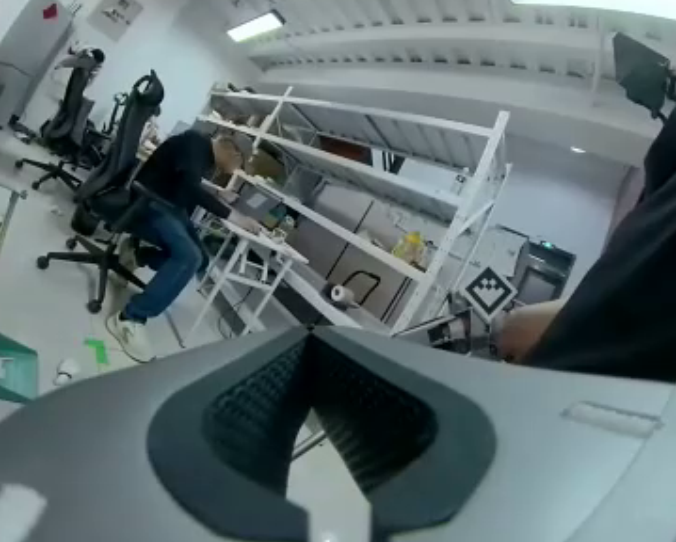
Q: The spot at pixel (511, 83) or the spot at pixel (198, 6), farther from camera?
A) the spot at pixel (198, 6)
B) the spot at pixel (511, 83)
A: A
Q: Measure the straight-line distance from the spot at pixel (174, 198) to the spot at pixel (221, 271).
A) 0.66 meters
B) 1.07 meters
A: B
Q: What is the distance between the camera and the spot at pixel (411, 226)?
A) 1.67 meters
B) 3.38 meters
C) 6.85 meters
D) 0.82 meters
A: B
